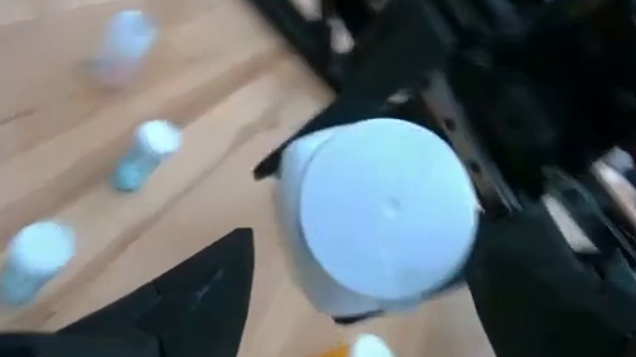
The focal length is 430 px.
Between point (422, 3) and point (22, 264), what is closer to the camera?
point (422, 3)

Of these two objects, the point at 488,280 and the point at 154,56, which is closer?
the point at 488,280

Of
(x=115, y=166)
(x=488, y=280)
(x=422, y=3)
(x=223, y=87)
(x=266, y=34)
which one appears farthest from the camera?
(x=266, y=34)

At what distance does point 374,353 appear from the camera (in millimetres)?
319

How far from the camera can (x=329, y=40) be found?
567mm

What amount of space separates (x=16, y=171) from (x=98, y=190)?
0.051m

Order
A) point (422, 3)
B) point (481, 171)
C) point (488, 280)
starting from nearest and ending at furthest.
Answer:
point (488, 280) < point (422, 3) < point (481, 171)

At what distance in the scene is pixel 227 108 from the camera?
1.452ft

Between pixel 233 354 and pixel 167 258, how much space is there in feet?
0.818

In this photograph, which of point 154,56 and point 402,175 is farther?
point 154,56

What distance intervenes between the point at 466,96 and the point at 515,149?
0.027 meters

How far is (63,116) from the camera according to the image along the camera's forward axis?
317mm

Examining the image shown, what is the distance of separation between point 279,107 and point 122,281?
10.96 inches

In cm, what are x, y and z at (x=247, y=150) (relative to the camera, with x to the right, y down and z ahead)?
(-7.1, -2.8, 43.3)

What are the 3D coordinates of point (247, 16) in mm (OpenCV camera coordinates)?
(-92, -212, 557)

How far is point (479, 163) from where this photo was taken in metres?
0.168

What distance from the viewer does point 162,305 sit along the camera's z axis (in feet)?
0.213

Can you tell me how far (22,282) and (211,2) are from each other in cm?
40.0

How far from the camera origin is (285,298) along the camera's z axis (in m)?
0.374

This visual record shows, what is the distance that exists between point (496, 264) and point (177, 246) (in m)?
0.282

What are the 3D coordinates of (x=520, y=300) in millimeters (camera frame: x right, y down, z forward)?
(38, 23, 81)

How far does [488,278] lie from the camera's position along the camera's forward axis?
92 millimetres

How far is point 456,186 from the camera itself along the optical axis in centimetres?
11.2
